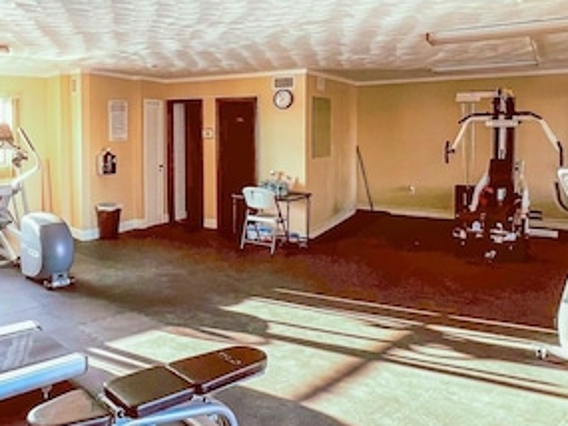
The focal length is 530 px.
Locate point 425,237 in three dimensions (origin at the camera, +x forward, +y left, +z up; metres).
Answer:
(8.25, -1.82, -0.27)

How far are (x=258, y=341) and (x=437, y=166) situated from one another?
21.4ft

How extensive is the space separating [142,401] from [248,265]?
13.5 feet

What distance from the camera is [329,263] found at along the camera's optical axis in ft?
21.6

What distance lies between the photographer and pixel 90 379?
3264 millimetres

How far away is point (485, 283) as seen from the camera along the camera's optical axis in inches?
239

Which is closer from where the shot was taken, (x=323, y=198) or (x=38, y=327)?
(x=38, y=327)

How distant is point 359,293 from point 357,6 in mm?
2753

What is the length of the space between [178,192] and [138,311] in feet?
13.9

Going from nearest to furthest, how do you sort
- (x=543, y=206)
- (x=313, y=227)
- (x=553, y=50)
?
(x=553, y=50), (x=313, y=227), (x=543, y=206)

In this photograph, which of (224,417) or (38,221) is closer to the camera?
(224,417)

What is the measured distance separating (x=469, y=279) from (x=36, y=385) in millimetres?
4576

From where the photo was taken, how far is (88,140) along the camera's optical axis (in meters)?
6.90

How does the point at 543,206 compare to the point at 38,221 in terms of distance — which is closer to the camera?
the point at 38,221

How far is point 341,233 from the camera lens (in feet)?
27.4

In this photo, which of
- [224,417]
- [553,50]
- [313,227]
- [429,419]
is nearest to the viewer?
[224,417]

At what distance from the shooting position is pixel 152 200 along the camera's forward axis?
322 inches

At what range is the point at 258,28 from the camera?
4.41 m

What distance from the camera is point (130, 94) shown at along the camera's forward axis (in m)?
7.57

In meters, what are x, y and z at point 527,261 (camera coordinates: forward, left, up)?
(7.18, -2.64, -0.48)

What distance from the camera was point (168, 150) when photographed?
8.35 m

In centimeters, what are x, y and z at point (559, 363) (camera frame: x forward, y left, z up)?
(416, -167, -92)

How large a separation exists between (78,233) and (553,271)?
5636mm
